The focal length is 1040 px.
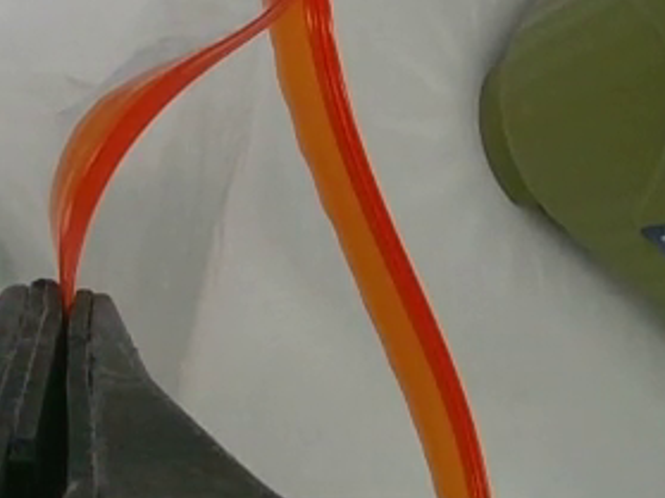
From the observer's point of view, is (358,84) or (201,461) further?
(358,84)

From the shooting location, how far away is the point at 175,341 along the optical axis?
0.416m

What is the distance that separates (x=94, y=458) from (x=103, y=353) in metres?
0.029

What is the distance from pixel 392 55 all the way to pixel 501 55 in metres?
0.059

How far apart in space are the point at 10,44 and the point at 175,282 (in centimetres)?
11.8

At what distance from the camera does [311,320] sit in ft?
1.465

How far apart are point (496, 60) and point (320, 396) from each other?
0.614 ft

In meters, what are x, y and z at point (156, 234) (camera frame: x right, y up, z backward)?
(-0.073, 0.006, -0.421)

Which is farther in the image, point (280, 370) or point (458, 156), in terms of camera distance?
point (458, 156)

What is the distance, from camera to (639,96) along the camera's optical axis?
413mm

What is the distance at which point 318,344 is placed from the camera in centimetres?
44.7

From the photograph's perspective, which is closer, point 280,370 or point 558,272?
point 280,370

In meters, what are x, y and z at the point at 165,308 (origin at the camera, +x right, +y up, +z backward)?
(-0.068, -0.024, -0.416)

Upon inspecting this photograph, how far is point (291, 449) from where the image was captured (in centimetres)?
43.3

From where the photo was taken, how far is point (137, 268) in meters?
0.415

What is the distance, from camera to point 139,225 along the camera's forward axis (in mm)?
419

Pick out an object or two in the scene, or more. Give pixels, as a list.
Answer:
- zipper [375, 241]

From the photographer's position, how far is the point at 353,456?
446mm
